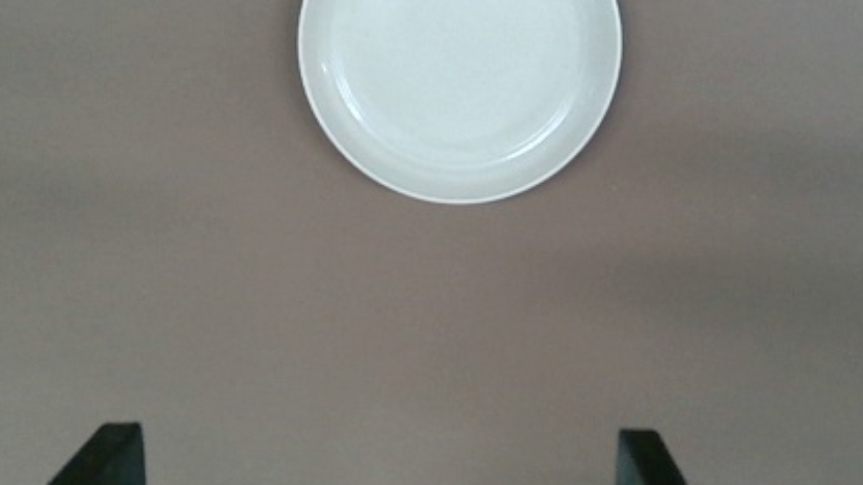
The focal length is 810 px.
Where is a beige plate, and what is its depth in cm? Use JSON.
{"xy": [457, 40], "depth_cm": 51.2}
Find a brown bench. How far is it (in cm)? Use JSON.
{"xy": [851, 278], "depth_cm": 54.7}
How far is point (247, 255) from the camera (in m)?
0.563
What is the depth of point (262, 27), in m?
0.520
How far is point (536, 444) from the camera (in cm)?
59.2
